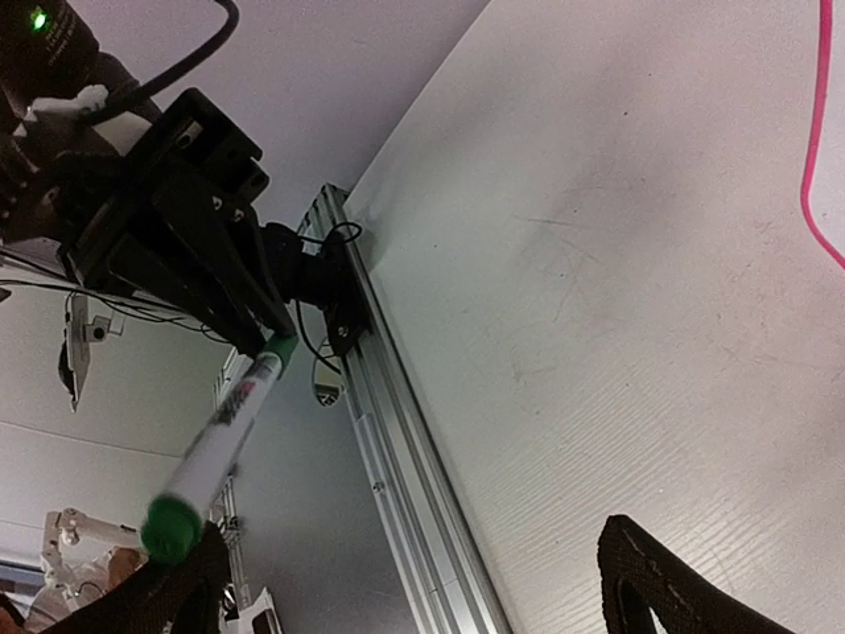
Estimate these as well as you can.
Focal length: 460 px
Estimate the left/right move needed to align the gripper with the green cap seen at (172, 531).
4.5cm left

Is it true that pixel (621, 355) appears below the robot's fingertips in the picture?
no

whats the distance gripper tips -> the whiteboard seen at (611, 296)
26.9cm

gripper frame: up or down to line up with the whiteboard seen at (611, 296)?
down

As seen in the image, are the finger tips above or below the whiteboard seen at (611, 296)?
below

